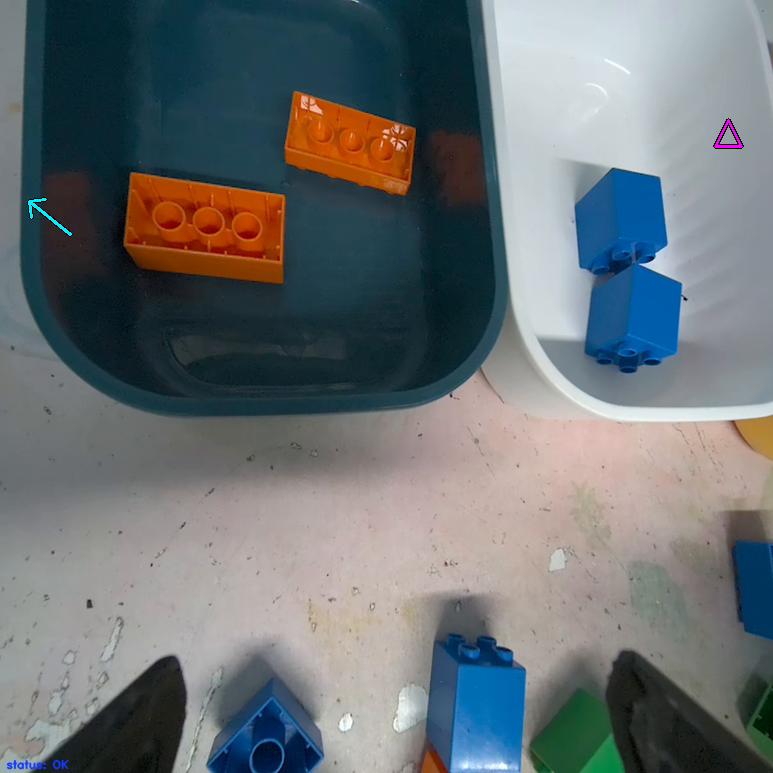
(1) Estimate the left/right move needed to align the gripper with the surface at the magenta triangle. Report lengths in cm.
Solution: right by 18.8
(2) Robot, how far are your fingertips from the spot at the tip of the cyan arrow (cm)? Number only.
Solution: 16.5
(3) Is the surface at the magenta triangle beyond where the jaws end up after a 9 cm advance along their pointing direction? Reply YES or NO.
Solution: YES
